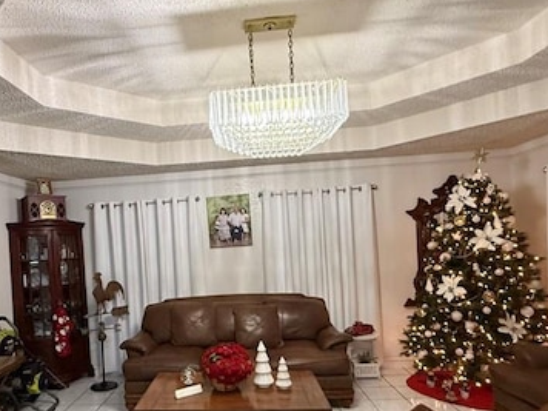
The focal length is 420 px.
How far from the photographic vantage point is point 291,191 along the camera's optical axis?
4.84 meters

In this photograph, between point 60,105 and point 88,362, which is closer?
point 60,105

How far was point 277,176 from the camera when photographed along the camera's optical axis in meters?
4.87

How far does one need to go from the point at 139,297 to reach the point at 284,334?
1.73m

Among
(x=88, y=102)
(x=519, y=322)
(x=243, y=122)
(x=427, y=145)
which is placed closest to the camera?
(x=243, y=122)

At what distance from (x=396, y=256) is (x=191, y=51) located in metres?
3.27

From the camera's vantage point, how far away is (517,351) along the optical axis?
323 centimetres

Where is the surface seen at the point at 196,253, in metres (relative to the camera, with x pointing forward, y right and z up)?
(4.74, -0.92, -0.56)

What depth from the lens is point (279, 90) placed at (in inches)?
105

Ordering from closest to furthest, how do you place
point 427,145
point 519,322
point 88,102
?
point 88,102
point 519,322
point 427,145

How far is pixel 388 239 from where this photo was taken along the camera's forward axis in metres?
4.97

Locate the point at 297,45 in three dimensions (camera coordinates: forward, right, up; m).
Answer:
(2.92, 0.12, 1.02)

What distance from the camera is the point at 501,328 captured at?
12.4 feet

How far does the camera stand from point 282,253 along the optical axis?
4.78m

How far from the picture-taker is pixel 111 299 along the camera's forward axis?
4.44m

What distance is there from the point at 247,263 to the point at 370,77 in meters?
2.28

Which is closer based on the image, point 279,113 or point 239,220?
point 279,113

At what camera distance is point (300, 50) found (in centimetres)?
299

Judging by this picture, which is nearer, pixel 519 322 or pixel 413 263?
pixel 519 322

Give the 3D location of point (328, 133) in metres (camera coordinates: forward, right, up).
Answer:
(2.86, 0.32, 0.45)

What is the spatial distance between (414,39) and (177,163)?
2.37 metres

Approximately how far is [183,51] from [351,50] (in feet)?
3.69

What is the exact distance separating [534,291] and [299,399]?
8.03 feet
